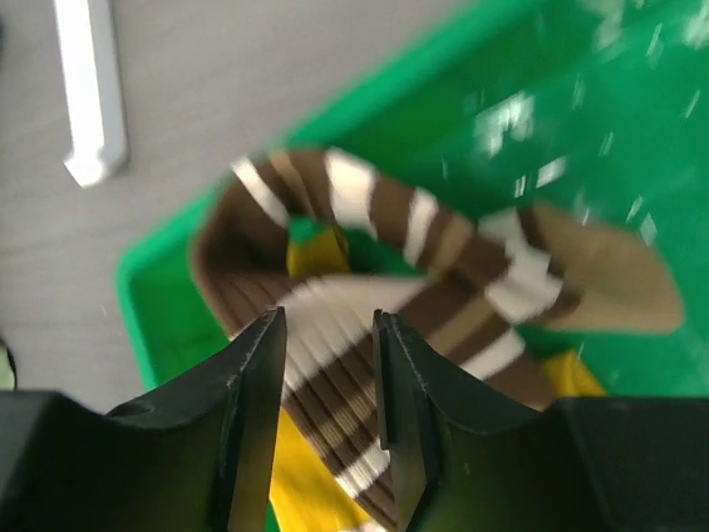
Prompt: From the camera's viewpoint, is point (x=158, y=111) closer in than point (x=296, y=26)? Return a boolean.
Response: false

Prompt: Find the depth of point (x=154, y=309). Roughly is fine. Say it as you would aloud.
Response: two hundred thirty-eight millimetres

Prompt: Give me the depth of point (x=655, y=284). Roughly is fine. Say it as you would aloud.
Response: one hundred forty-one millimetres

